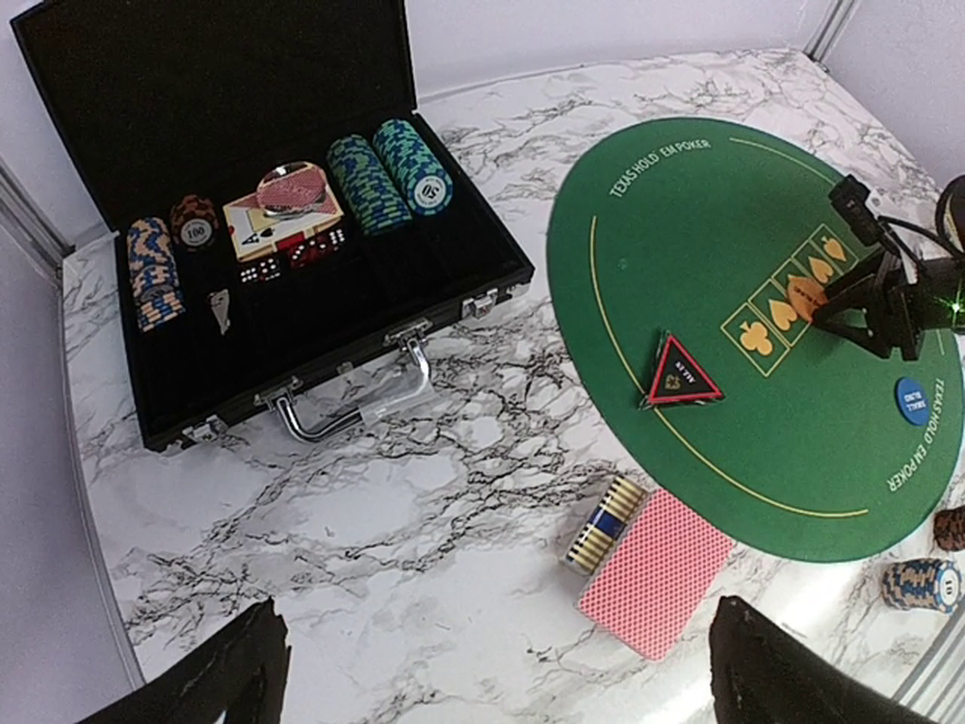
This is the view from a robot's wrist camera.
<question>How far is it, along the gripper's heading, from the fingertips to the black case at x=175, y=98? Roughly is fine.</question>
<answer>0.29 meters</answer>
<question>Determine how far the end effector tips are from the triangular marker at x=682, y=383. Roughly is fine.</question>
<answer>0.29 meters</answer>
<question>how much left or right till im lined up with the black case at x=175, y=98
Roughly is fine.</question>
<answer>0.24 meters left</answer>
